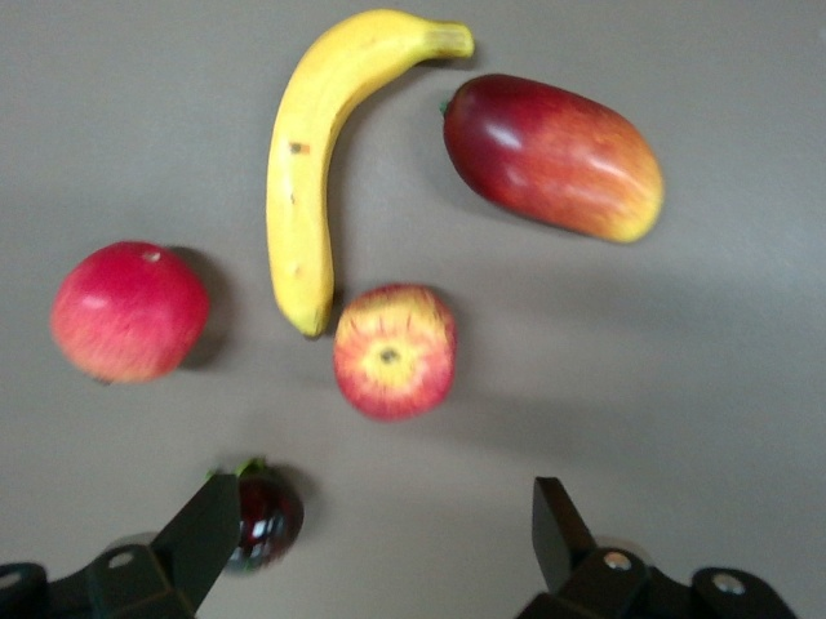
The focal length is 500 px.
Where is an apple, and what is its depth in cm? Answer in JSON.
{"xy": [394, 344], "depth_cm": 25.0}
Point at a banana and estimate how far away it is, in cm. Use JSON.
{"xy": [374, 45], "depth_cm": 26.1}
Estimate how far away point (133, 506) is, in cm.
34.7
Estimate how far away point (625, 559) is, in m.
0.104
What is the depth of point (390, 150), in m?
0.296
